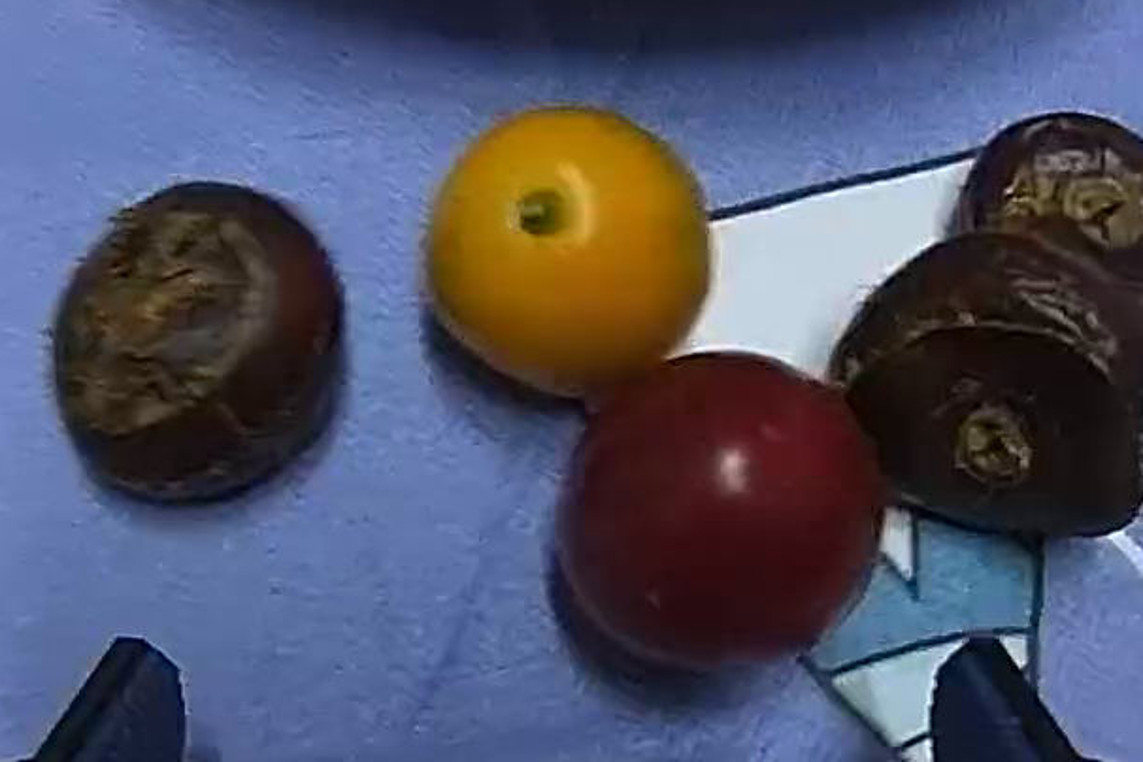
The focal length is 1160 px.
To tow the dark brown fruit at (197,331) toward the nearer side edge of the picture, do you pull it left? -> yes
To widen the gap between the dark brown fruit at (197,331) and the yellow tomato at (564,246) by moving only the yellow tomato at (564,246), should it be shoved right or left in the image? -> right
